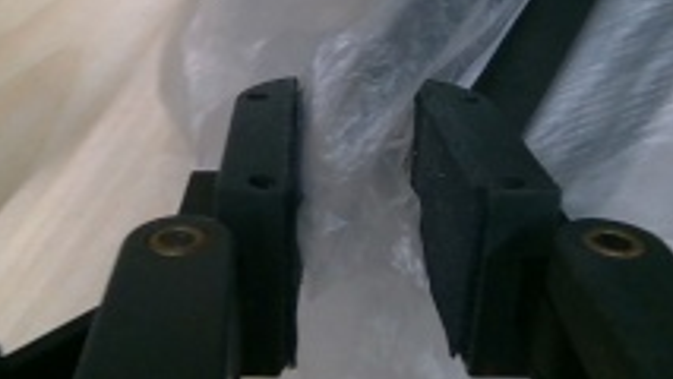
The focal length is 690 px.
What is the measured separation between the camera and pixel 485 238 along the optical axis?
8.3 cm

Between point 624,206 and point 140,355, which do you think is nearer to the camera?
point 140,355

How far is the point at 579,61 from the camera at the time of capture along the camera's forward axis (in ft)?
0.544

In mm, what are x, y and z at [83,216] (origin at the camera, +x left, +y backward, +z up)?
(65, -174, -7)

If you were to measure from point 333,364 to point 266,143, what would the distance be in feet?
0.281

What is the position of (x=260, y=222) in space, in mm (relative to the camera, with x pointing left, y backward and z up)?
(9, -82, -4)

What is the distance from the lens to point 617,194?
16.5cm

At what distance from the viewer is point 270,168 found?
0.086 m

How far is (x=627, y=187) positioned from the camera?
16.5 cm

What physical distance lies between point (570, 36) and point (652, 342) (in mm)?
118

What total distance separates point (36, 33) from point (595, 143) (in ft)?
0.480

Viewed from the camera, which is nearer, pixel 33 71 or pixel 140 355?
pixel 140 355

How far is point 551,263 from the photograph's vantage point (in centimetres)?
7.8

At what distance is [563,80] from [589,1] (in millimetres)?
20

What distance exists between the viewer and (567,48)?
16.5cm

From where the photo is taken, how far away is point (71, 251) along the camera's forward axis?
17.4 cm

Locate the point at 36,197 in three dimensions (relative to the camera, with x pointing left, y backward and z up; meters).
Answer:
(0.078, -0.175, -0.002)

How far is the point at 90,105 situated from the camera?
177 mm

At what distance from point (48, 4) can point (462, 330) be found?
147 millimetres

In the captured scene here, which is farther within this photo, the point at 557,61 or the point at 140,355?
the point at 557,61

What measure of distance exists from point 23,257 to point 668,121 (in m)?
0.163
